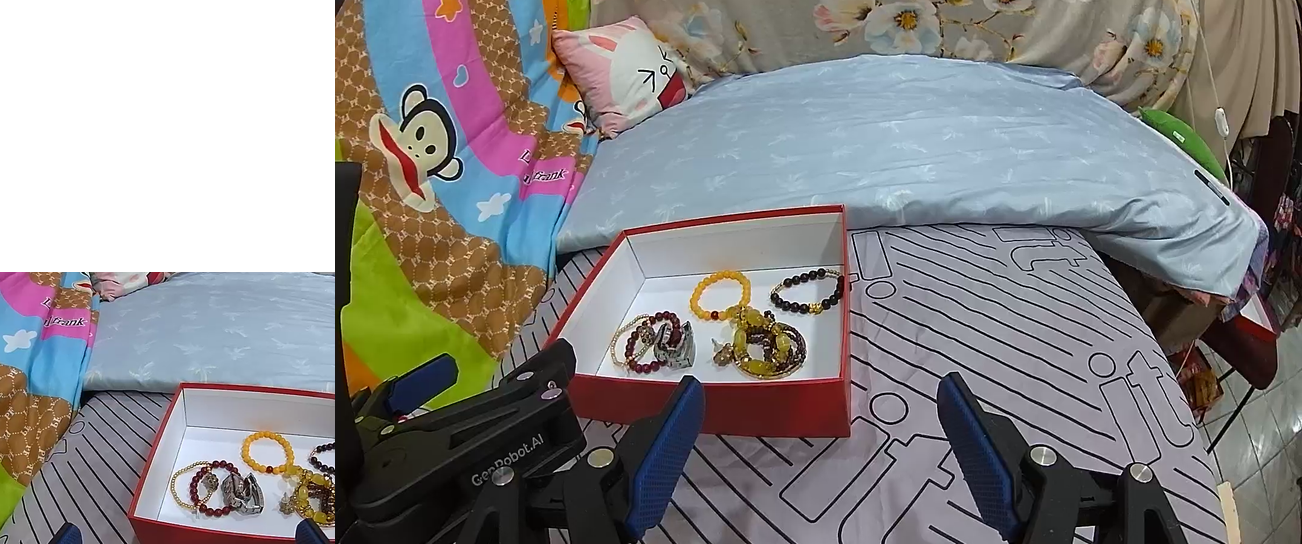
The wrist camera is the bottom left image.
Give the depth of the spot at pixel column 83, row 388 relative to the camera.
about 16.9 inches
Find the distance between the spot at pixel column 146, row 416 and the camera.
about 14.8 inches
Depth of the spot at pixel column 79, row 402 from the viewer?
about 16.7 inches
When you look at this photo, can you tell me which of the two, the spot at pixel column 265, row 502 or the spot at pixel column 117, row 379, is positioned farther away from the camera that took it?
the spot at pixel column 117, row 379
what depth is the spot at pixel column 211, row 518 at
about 9.4 inches
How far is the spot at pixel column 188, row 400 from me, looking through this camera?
about 13.0 inches
